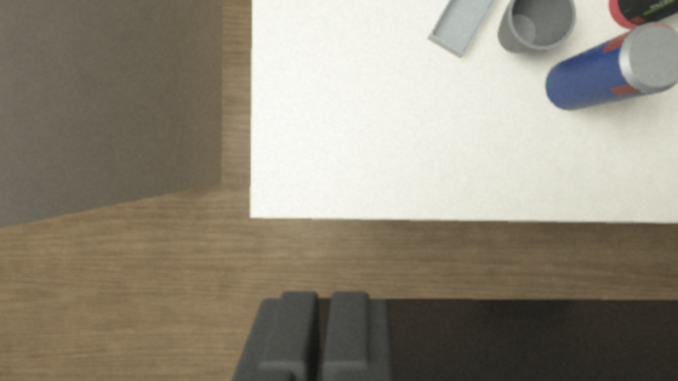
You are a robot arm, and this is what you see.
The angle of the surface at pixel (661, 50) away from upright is 90 deg.
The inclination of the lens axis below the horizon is 85 deg.
